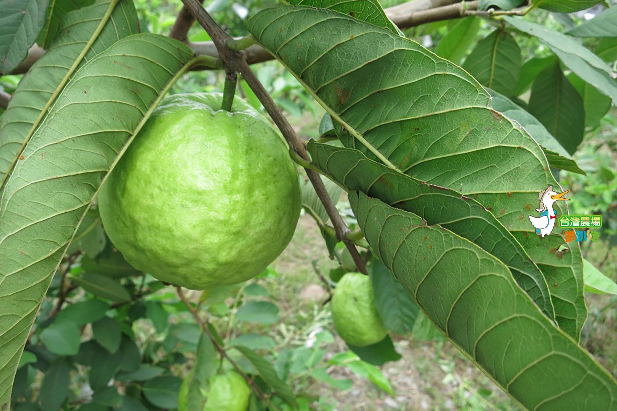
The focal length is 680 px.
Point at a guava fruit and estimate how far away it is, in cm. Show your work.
Position in the image: (202, 193)
Endpoints: (120, 250), (281, 137)
Size in pixels = sqrt((281 - 120)**2 + (250 - 137)**2) = 197 px
Actual size ~ 8.6 cm
Depth = focal length * actual size / size in pixels = 680 * 8.6 / 197 = 29.7 cm
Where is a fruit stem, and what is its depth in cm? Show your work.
Position in the image: (229, 90)
Endpoints: (226, 110), (231, 71)
Size in pixels = sqrt((231 - 226)**2 + (110 - 71)**2) = 39 px
Actual size ~ 1.9 cm
Depth = focal length * actual size / size in pixels = 680 * 1.9 / 39 = 33.1 cm
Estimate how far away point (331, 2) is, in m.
0.267
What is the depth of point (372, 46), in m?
0.258
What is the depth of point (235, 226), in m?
0.291
